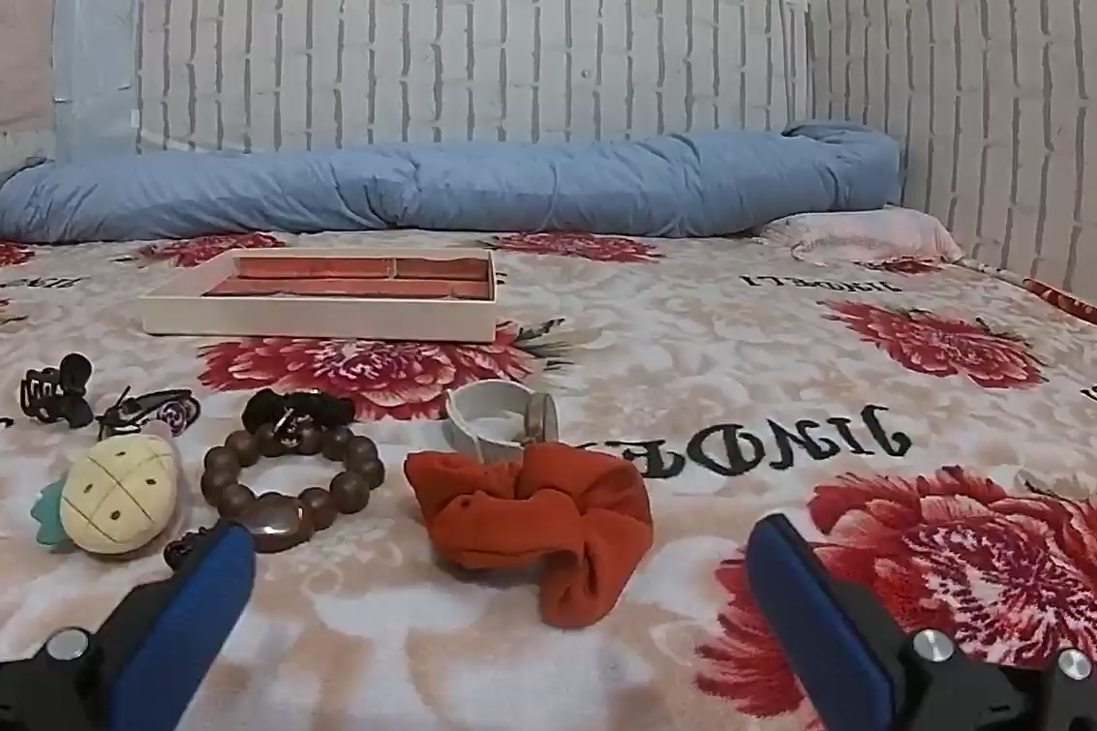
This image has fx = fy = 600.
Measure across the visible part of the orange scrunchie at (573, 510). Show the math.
Real span ≈ 8.2 cm
Edges: (433, 545), (651, 527)
Span in pixels = √((651 − 433)² + (545 − 527)²) = 219 px
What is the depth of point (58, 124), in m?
1.22
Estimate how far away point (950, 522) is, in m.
0.22
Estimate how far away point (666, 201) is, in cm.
103.6
